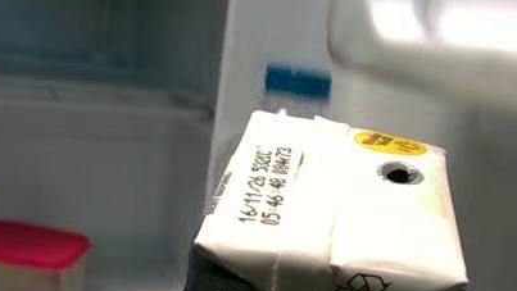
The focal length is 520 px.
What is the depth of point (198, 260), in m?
0.071
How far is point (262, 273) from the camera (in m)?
0.069
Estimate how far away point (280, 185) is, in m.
0.080
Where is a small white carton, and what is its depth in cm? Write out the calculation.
Pixel: (334, 227)
Endpoints: (213, 204), (465, 266)
Apparent size = sqrt((465 - 213)**2 + (266 - 204)**2) = 260 px
Actual size ~ 3.6 cm
Distance = focal length * actual size / apparent size = 520 * 3.6 / 260 = 7.2 cm
